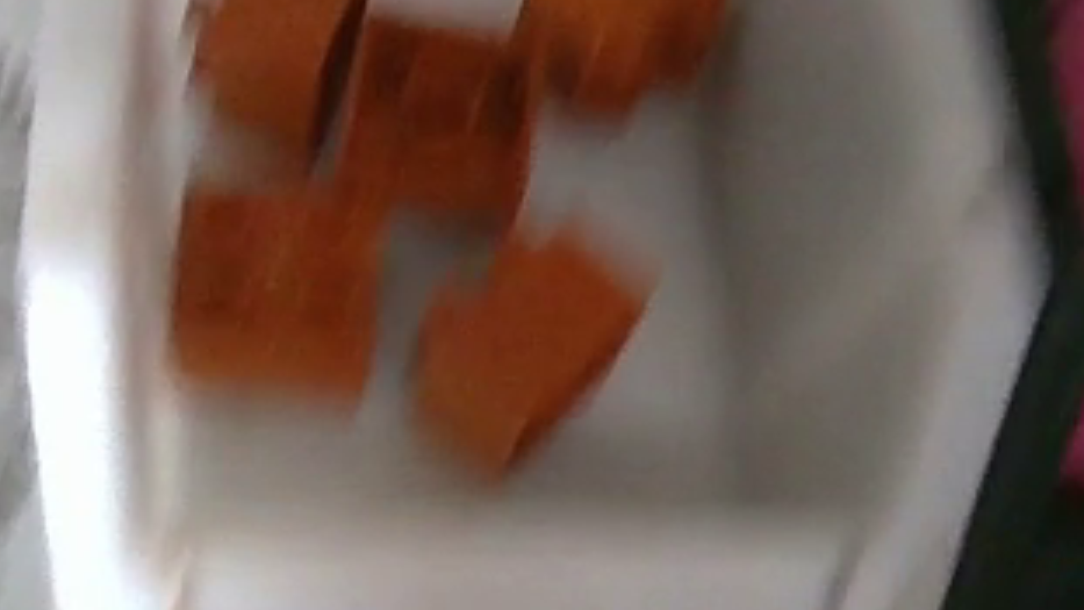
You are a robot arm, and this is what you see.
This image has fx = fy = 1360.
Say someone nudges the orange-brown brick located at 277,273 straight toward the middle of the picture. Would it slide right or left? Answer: Right
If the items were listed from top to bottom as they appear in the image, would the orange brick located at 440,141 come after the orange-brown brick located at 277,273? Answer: No
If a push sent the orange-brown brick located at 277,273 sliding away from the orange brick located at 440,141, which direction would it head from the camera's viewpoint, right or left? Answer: Left
